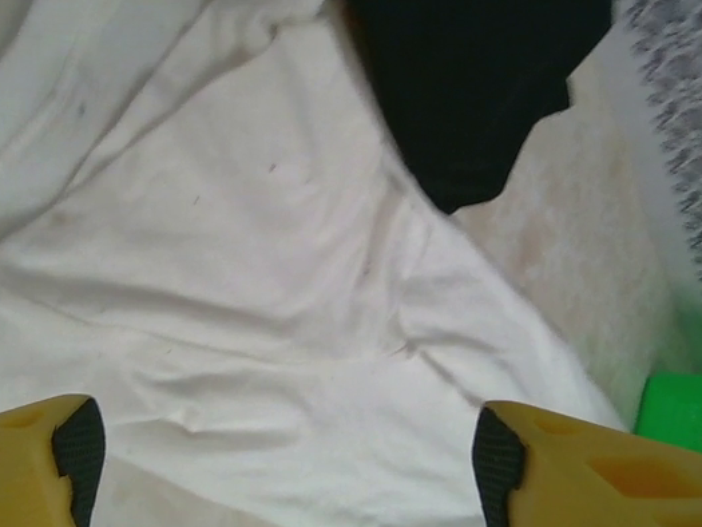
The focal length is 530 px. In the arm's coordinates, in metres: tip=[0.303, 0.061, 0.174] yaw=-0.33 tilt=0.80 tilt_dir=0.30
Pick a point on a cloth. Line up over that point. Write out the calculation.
Cloth: at (482, 6)
Where the gripper would land: (41, 307)
Error right in the image ≈ 0.228 m
Error up in the image ≈ 0.164 m
Image right, in the arm's axes = (cos(yaw), sin(yaw)) = (cos(-0.33), sin(-0.33)) = (0.946, -0.324)
Image up, in the arm's axes = (-sin(yaw), cos(yaw)) = (0.324, 0.946)
Move = error right × image right + error up × image up = 0.228 × (0.946, -0.324) + 0.164 × (0.324, 0.946) = (0.269, 0.081) m
Goal = tip + move = (0.303, 0.061) + (0.269, 0.081) = (0.572, 0.142) m
Distance to move = √(0.269² + 0.081²) = 0.281 m
Lined up already (within 0.02 m)? 0.281 ≥ 0.02, so no
